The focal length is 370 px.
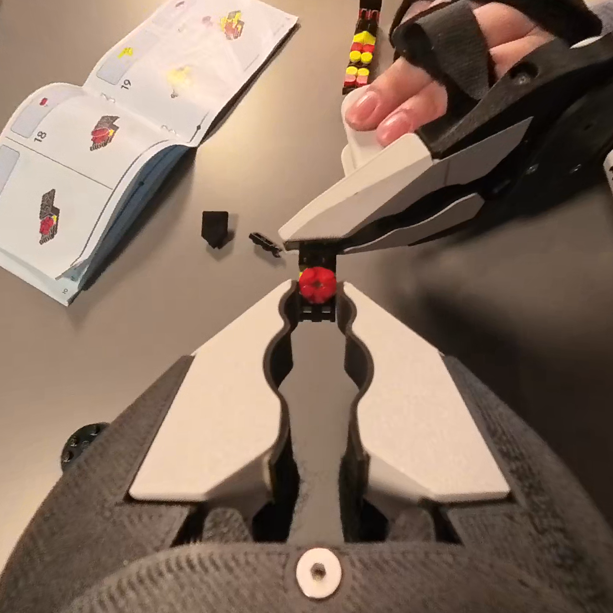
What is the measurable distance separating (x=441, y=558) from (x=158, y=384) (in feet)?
0.223

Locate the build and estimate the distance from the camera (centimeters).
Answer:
(315, 288), 15.1 centimeters

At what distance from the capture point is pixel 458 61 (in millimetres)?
130

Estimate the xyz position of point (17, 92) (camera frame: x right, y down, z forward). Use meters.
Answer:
(-0.209, -0.154, 0.284)

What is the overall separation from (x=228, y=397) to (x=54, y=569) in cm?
3.9

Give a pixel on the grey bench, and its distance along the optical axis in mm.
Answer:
[28, 383], 214 mm

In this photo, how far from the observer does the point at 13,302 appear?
0.756ft

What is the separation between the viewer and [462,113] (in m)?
0.134

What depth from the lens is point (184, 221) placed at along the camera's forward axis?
244 mm

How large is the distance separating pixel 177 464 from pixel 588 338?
0.764 feet

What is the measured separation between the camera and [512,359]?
0.669 ft

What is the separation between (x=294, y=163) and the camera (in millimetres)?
254

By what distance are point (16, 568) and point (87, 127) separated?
10.17 inches

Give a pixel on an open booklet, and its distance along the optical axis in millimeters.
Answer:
(113,142), 237 millimeters

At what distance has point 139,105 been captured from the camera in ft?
0.890

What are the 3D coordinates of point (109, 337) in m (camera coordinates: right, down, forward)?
(-0.115, 0.019, 0.220)

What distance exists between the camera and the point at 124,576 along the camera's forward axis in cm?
4.9
